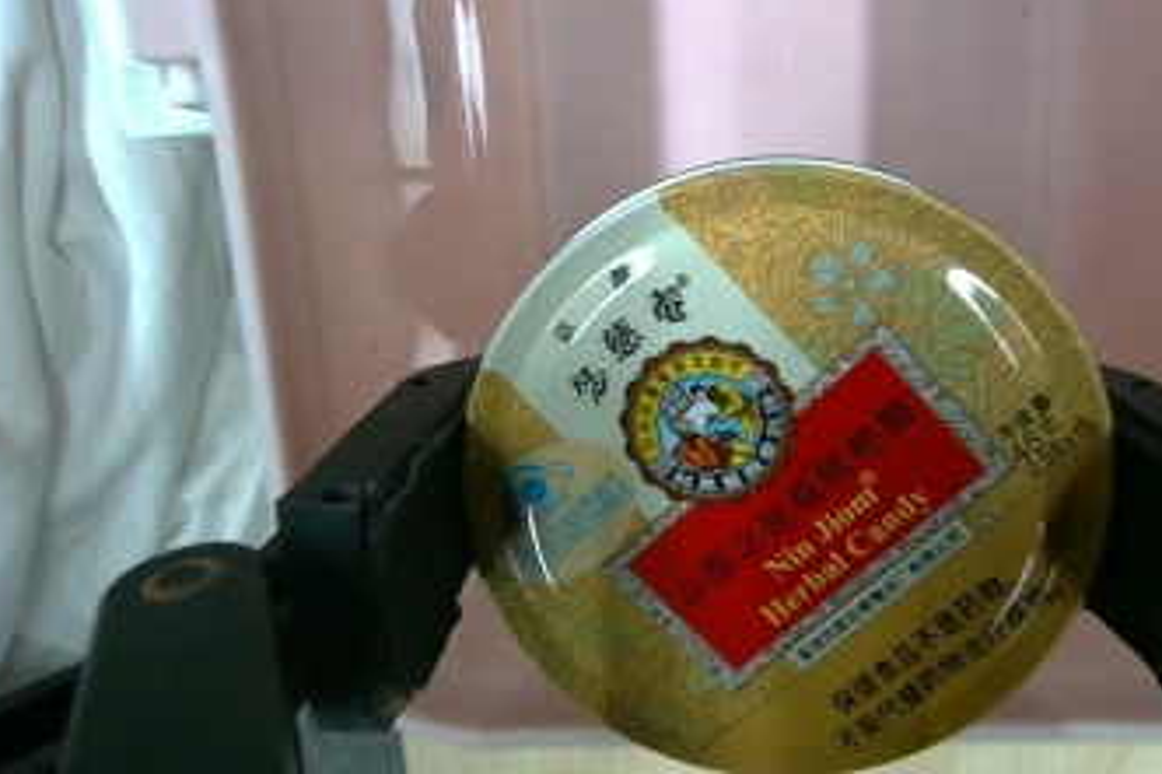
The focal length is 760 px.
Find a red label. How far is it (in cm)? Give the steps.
Pixel: (757, 555)
Endpoints: (686, 621), (929, 410)
Span in the image = √((929 − 686)² + (621 − 410)²) = 322 px
Actual span ≈ 3.2 cm
Depth = focal length × actual span / span in the image = 760 × 3.2 / 322 = 7.6 cm
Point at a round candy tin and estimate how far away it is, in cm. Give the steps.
Pixel: (789, 422)
Endpoints: (470, 464), (1107, 464)
Span in the image = 1107 − 470 = 637 px
Actual span ≈ 6.4 cm
Depth = focal length × actual span / span in the image = 760 × 6.4 / 637 = 7.6 cm
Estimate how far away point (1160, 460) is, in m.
0.07
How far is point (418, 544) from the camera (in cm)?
7.3
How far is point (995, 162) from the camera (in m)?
0.20
